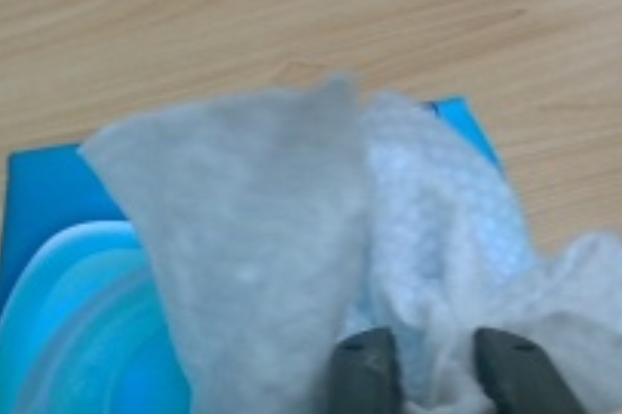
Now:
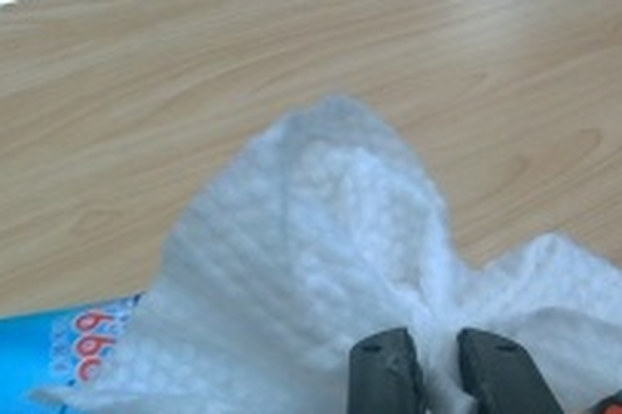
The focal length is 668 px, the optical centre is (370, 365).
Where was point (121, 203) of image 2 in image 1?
[321, 58]
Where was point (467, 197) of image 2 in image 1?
out of view
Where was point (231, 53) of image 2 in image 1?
out of view
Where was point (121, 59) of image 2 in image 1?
out of view
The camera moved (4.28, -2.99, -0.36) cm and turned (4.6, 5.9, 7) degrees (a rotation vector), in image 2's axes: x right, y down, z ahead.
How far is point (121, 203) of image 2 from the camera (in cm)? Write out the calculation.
Same point in image 1: (321, 58)
Lens distortion: small
Without the rotation = (321, 58) rotated by (-4.6, -5.9, -7) degrees = (221, 129)
Shift in x = 221 - 121 = 100 px
Pixels from centre = 221 - 370 = -149 px
Depth = (focal length * move right - pixels from centre * move ahead) / shift = (668 * 4.28 - (-149) * (-0.36)) / 100 = (2859.04 - 53.64) / 100 = 2805.4 / 100 = 28.1 cm
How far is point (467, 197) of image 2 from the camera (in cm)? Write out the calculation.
Same point in image 1: out of view, so can't triangulate
Depth ~ 28.2 cm
